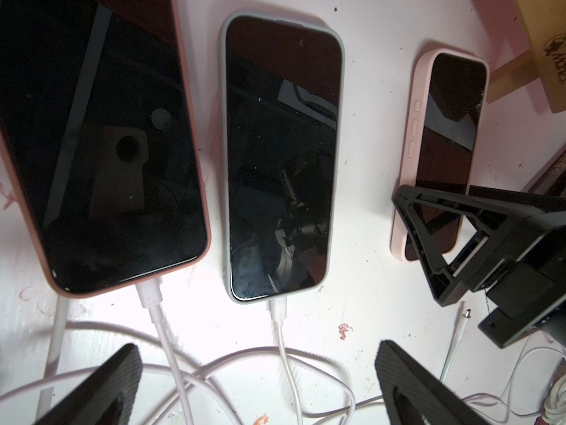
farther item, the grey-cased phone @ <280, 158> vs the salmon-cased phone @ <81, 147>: grey-cased phone
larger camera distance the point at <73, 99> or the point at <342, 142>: point at <342, 142>
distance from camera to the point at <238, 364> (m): 0.170
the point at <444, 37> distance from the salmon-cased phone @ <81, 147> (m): 0.253
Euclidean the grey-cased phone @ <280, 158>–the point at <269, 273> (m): 0.069
